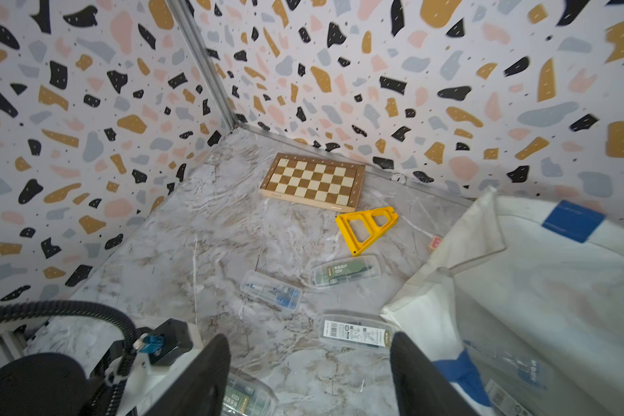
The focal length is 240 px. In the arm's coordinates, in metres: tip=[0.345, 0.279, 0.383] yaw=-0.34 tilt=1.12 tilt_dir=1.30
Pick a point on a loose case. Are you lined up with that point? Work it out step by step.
Loose case: at (356, 331)
Going straight down, the gripper lands at: (344, 388)
Error right in the image ≈ 0.027 m
Error up in the image ≈ 0.073 m
Image right, in the arm's axes = (cos(yaw), sin(yaw)) = (cos(-0.34), sin(-0.34)) = (0.943, -0.333)
Image up, in the arm's axes = (-sin(yaw), cos(yaw)) = (0.333, 0.943)
Move = error right * image right + error up * image up = 0.027 * (0.943, -0.333) + 0.073 * (0.333, 0.943) = (0.050, 0.060) m
Goal = tip + move = (0.345, 0.279) + (0.050, 0.060) = (0.395, 0.339) m
Length of the move = sqrt(0.050^2 + 0.060^2) = 0.078 m
Lined up (within 0.02 m)? 0.078 >= 0.02, so no
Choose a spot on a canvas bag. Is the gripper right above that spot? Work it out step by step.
Canvas bag: at (563, 286)
Going straight down, the gripper lands at: (344, 388)
Error right in the image ≈ 0.292 m
Error up in the image ≈ 0.096 m
Image right, in the arm's axes = (cos(yaw), sin(yaw)) = (cos(-0.34), sin(-0.34)) = (0.943, -0.333)
Image up, in the arm's axes = (-sin(yaw), cos(yaw)) = (0.333, 0.943)
Move = error right * image right + error up * image up = 0.292 * (0.943, -0.333) + 0.096 * (0.333, 0.943) = (0.307, -0.007) m
Goal = tip + move = (0.345, 0.279) + (0.307, -0.007) = (0.652, 0.272) m
Length of the move = sqrt(0.307^2 + (-0.007)^2) = 0.307 m
Lined up (within 0.02 m)? 0.307 >= 0.02, so no
